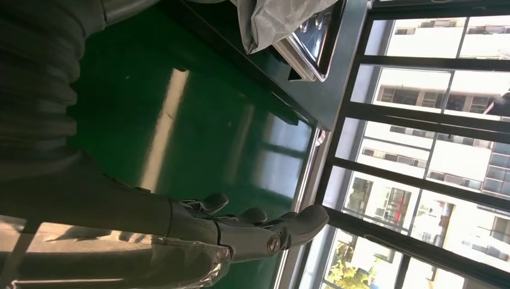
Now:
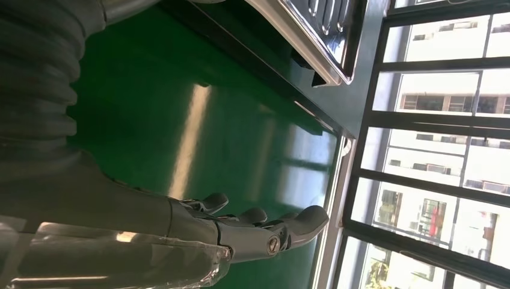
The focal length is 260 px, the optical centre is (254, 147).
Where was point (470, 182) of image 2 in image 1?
[433, 174]
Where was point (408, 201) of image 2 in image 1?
[376, 190]
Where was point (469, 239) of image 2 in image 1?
[427, 226]
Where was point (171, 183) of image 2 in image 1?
[146, 166]
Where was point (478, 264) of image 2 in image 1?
[432, 249]
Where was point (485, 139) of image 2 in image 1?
[449, 135]
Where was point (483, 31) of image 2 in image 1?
[460, 31]
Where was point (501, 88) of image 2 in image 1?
[469, 87]
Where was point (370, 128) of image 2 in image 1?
[346, 118]
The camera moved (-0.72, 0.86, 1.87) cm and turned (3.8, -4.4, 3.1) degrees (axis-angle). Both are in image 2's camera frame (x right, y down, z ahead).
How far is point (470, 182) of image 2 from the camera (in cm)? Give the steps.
In image 1: (433, 174)
Lens distortion: small
Without the rotation = (433, 174) rotated by (-3.8, 4.4, -3.1) degrees = (468, 183)
Disparity in x = 468 − 470 = -2 px, too small to triangulate
Estimated depth ≈ 215.3 cm
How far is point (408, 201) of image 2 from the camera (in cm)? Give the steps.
In image 1: (376, 190)
Lens distortion: small
Without the rotation = (376, 190) rotated by (-3.8, 4.4, -3.1) degrees = (406, 202)
Disparity in x = 406 − 408 = -2 px, too small to triangulate
Estimated depth ≈ 236.3 cm
